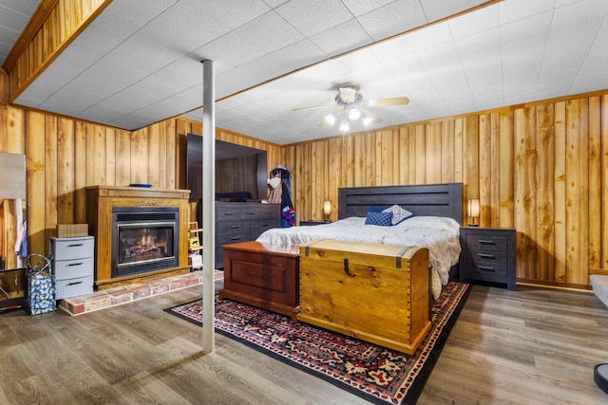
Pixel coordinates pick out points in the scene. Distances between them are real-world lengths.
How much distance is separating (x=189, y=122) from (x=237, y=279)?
306 centimetres

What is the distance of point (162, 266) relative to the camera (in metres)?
3.94

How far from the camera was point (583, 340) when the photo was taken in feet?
7.39

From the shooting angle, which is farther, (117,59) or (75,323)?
(75,323)

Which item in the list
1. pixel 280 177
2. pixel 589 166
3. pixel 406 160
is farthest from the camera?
pixel 280 177

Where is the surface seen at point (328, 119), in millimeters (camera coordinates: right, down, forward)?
(306, -1043, 3600)

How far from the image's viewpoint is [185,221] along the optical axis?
421 centimetres

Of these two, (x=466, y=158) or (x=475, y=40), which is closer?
(x=475, y=40)

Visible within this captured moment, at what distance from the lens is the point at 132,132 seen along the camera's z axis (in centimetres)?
415

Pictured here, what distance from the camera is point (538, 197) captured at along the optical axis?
3.96 metres

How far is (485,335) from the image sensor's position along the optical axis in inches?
92.0

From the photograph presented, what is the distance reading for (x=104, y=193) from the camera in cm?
338

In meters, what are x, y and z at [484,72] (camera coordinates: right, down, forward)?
(1.98, -1.43, 3.14)

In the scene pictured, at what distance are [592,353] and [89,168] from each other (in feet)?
17.6

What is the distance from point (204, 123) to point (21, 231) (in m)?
2.61

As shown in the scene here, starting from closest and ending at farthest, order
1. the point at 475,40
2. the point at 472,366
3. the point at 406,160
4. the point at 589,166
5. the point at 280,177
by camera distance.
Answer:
the point at 472,366
the point at 475,40
the point at 589,166
the point at 406,160
the point at 280,177

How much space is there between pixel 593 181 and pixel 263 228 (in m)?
4.94

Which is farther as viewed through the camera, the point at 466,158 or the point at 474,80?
the point at 466,158

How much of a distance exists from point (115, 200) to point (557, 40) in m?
4.83

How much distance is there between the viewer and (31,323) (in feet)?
8.51

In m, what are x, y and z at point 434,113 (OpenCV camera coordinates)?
(2.04, -1.39, 4.45)

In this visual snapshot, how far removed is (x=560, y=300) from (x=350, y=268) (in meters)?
2.80

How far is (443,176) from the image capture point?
4672 millimetres
